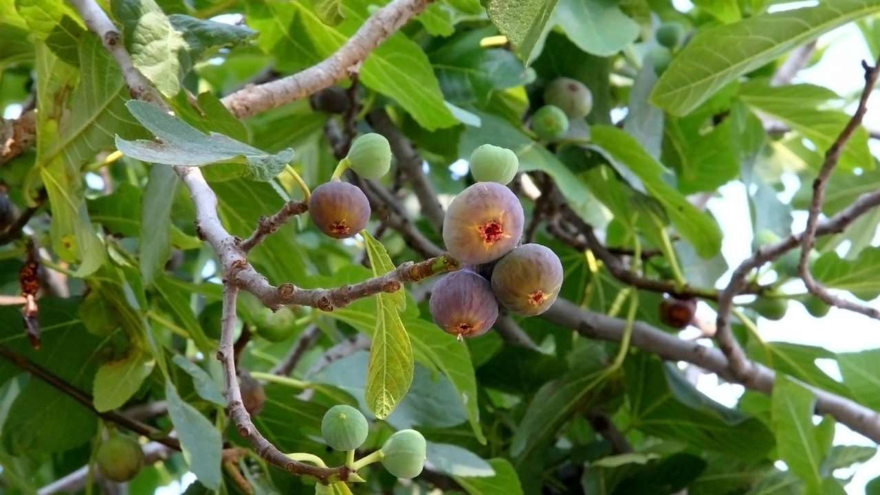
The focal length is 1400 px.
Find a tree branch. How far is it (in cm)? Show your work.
Location: (238, 403)
Opposite edges: (225, 281), (324, 483)
Size in the image = sqrt((324 - 225)**2 + (483 - 281)**2) = 225 px
Physical size ~ 12.9 cm
Distance from the camera = focal length * physical size / size in the image = 1400 * 12.9 / 225 = 80.3 cm
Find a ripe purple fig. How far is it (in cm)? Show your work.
Location: (482, 224)
Opposite edges: (452, 256), (512, 193)
Size in the image = sqrt((512 - 452)**2 + (256 - 193)**2) = 87 px
Physical size ~ 4.6 cm
Distance from the camera = focal length * physical size / size in the image = 1400 * 4.6 / 87 = 74.0 cm
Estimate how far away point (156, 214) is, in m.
1.097
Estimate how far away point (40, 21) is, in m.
1.062
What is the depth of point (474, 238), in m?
0.739
